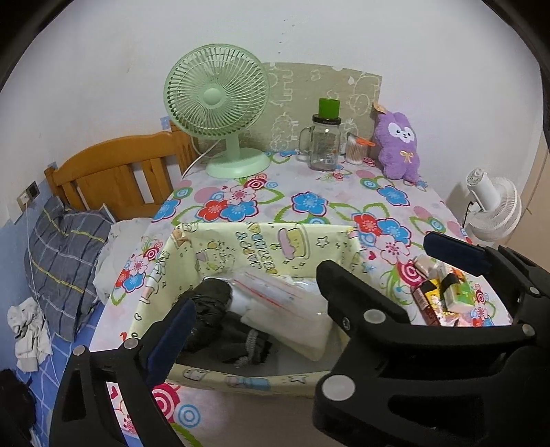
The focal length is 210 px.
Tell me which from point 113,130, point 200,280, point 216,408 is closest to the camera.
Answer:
point 216,408

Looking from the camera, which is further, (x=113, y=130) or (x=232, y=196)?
(x=113, y=130)

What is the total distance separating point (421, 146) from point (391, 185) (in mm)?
297

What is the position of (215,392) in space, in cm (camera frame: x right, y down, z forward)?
(-6.7, 16.4, 17.7)

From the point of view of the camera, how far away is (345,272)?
3.53 inches

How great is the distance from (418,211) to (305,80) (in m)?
0.46

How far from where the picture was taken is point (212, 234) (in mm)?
223

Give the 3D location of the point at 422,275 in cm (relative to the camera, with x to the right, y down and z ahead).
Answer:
(23.4, 5.6, 27.9)

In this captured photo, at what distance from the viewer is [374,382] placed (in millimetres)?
41

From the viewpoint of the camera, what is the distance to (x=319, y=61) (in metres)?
0.42

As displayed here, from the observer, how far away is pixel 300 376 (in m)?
0.12

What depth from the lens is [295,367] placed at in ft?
0.64

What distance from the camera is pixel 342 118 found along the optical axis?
545 millimetres

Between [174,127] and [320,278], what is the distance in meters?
0.65

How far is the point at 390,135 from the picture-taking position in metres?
0.48

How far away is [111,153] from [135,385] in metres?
0.86

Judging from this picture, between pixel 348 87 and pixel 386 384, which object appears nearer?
pixel 386 384

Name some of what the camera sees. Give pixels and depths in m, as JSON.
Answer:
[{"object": "floral-covered table", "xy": [309, 193], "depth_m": 0.442}, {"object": "purple plush toy", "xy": [399, 148], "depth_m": 0.472}, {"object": "fabric storage bin", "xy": [261, 241], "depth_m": 0.226}, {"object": "black folded garment", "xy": [213, 303], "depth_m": 0.198}]
